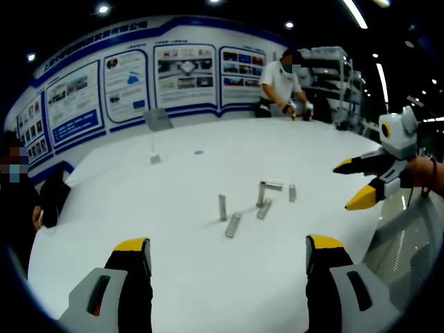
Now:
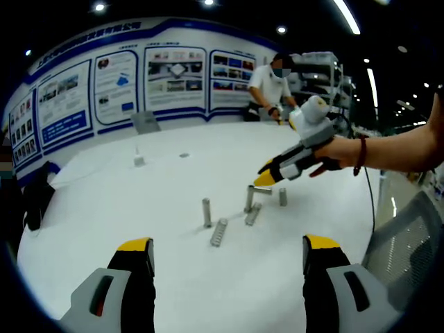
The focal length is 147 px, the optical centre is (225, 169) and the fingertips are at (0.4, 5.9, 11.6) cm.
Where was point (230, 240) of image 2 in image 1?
[243, 233]
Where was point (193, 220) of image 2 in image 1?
[208, 214]
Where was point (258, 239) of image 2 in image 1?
[269, 233]
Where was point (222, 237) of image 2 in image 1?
[235, 230]
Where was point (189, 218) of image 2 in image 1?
[204, 212]
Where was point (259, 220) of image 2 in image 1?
[270, 215]
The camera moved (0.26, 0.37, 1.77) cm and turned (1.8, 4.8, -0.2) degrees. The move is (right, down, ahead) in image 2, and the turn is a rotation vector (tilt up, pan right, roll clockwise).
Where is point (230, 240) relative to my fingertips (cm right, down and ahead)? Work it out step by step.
Match in image 1: (243, 233)
Lens distortion: small
Without the rotation = (243, 233) rotated by (-1.8, -4.8, 0.2) degrees = (231, 238)
Disparity in y = 238 − 240 = -2 px, too small to triangulate
Depth by eye ≈ 21.8 cm
Right of the camera ≈ 0.9 cm
Down from the camera ≈ 11.4 cm
From the fingertips = (right, down, depth) − fingertips = (0.9, 11.4, 21.8) − (0.4, 5.9, 11.6) = (0.5, 5.5, 10.2) cm
Between the fingers? no
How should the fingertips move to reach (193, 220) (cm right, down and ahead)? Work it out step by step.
Match in image 1: (208, 214)
Lens distortion: small
Without the rotation = (208, 214) rotated by (-1.8, -4.8, 0.2) degrees = (195, 220)
Disparity in x = 195 − 193 = 2 px, too small to triangulate
Depth by eye ≈ 25.6 cm
Right of the camera ≈ -5.7 cm
Down from the camera ≈ 9.3 cm
From the fingertips = (right, down, depth) − fingertips = (-5.7, 9.3, 25.6) − (0.4, 5.9, 11.6) = (-6.1, 3.4, 14.0) cm
Between the fingers? no
